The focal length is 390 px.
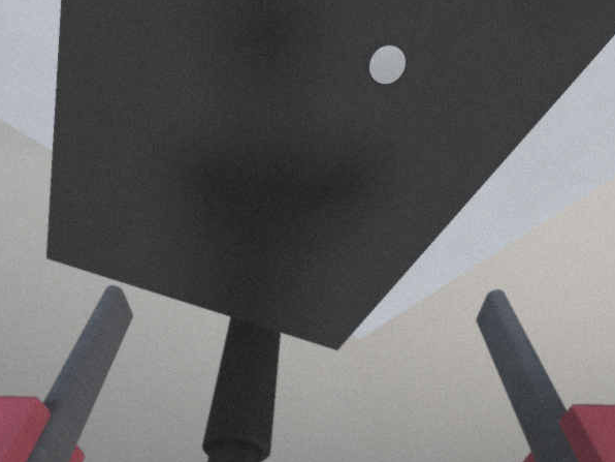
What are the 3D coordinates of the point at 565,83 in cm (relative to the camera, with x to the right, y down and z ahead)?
(15.2, -8.6, 23.6)

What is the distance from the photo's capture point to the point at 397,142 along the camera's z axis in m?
0.259

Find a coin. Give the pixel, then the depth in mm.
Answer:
(387, 64), 229 mm

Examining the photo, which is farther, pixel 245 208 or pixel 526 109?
pixel 245 208

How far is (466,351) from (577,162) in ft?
5.749

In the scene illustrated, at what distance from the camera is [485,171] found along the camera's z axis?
271 mm

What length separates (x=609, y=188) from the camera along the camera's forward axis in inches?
50.60

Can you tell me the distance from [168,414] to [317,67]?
8.022 feet

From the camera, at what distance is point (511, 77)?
0.769 feet

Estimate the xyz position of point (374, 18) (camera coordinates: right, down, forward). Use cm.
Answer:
(3.6, -11.5, 21.7)

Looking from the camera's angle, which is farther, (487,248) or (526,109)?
(487,248)

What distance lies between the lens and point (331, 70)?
23.3 centimetres

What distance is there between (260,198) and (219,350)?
1.709 meters

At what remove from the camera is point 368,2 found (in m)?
0.213

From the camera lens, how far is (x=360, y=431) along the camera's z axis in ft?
7.512

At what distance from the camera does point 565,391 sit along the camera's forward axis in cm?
199.0

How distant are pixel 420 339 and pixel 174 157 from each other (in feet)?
5.577
